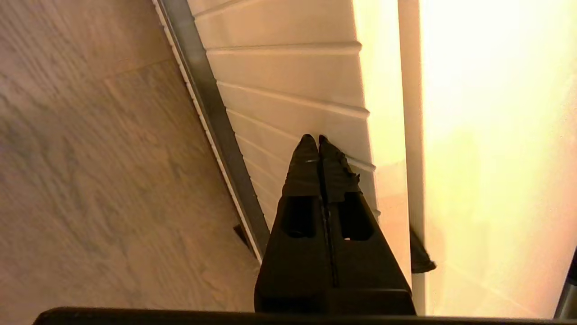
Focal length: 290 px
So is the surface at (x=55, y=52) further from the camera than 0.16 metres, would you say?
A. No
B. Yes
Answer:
B.
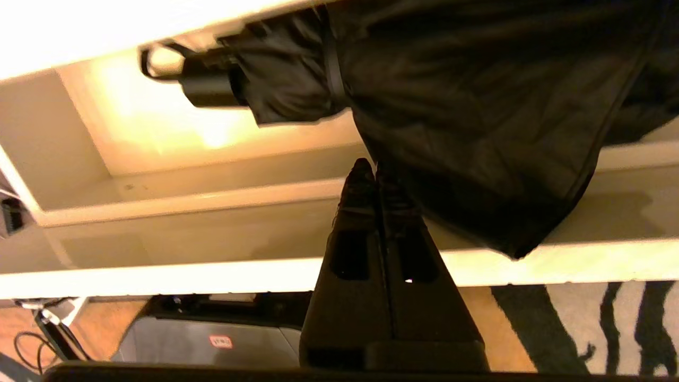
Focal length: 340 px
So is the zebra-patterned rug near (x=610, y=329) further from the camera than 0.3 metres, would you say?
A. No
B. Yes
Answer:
B.
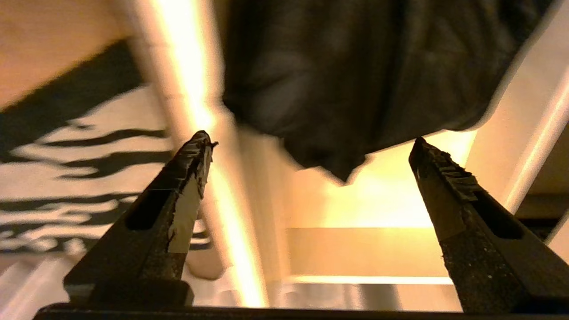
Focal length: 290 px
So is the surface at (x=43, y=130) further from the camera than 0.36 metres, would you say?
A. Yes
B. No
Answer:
A.
